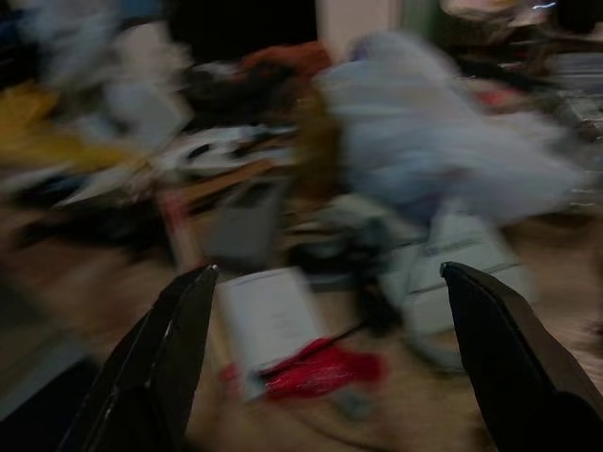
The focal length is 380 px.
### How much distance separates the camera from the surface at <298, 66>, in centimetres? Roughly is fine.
The camera is separated from the surface at <298, 66> by 51 centimetres.

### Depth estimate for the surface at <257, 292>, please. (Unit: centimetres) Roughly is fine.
From the viewpoint of this photo, the surface at <257, 292> is 27 centimetres away.

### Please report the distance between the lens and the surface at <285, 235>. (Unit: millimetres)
The surface at <285, 235> sits 313 millimetres from the camera.

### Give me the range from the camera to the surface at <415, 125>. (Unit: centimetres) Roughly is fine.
Measured from the camera, the surface at <415, 125> is 26 centimetres away.

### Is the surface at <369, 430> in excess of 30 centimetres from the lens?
No.

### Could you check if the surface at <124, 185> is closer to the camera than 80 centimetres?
Yes.

